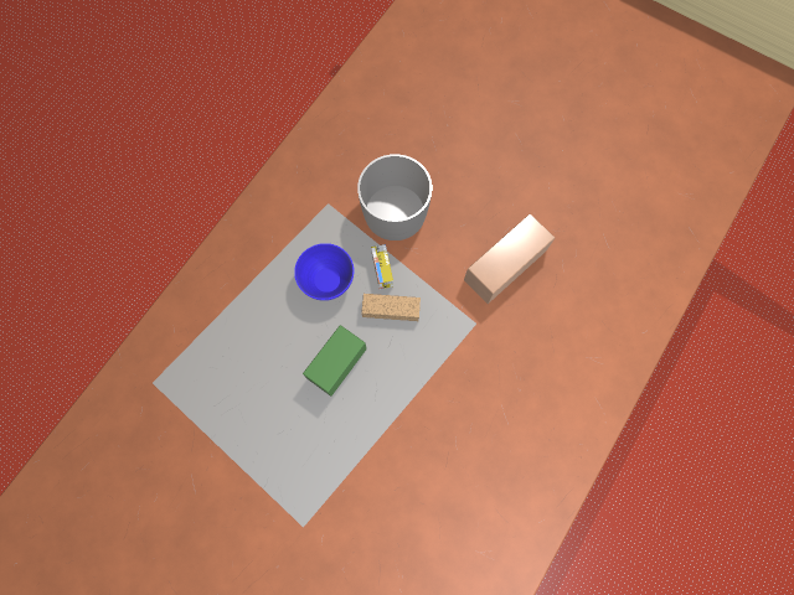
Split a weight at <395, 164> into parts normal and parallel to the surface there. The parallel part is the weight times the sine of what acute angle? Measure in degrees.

88°

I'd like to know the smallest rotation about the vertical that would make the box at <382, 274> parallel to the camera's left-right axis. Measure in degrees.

78°

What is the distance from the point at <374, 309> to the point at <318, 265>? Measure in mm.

126 millimeters

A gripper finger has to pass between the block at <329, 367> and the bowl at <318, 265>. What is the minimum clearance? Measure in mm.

45 millimeters

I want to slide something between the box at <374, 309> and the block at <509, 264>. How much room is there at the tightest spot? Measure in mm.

83 millimeters

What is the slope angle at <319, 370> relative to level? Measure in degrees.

0°

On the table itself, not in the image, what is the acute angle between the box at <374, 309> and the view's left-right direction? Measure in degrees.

4°

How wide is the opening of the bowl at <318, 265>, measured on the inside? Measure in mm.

91 millimeters

